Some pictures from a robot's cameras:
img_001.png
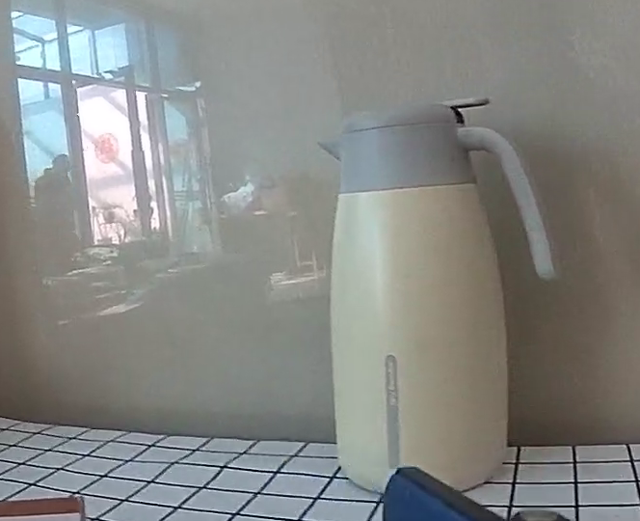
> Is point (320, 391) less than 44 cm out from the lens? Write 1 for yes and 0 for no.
0
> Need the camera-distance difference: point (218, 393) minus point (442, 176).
20.2 cm more distance.
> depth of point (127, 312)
Somewhere near 71.5 cm.
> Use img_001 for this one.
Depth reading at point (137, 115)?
Maybe 69.5 cm.
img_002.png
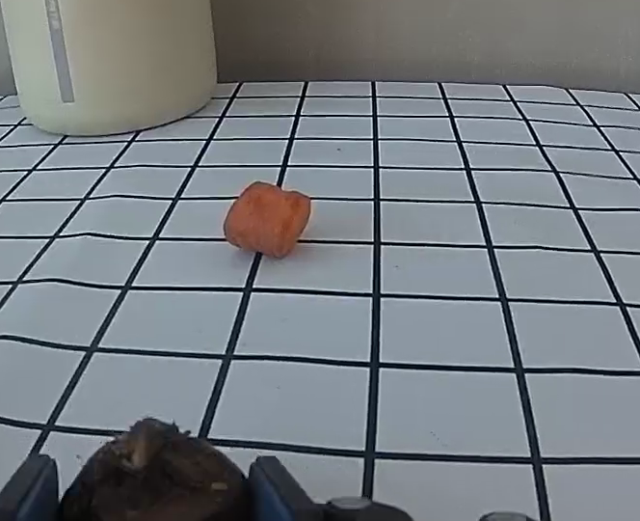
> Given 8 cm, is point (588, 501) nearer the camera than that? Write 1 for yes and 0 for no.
0
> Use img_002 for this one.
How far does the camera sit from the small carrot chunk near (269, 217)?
I'd say 27.1 cm.
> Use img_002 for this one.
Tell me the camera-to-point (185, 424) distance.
Somewhere near 20.0 cm.
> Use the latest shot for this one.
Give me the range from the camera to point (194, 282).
26.8 cm.
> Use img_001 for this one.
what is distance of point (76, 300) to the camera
That's 73.6 cm.
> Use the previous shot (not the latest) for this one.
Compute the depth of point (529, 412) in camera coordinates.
Close to 59.2 cm.
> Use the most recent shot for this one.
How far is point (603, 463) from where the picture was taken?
Estimated at 18.4 cm.
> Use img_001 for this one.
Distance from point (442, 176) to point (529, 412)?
Best guess: 23.3 cm.
